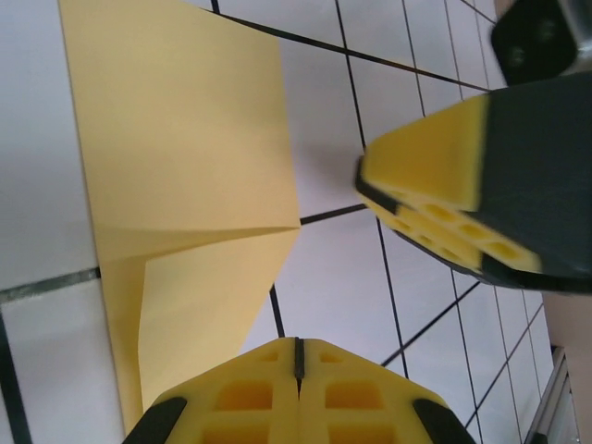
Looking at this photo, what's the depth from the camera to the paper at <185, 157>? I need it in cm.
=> 14.7
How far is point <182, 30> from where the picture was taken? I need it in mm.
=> 152
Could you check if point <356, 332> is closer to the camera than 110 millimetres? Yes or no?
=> no
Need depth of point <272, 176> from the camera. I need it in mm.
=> 179
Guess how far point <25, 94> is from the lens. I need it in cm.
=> 11.1
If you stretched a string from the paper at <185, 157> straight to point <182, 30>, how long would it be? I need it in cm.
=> 5.4
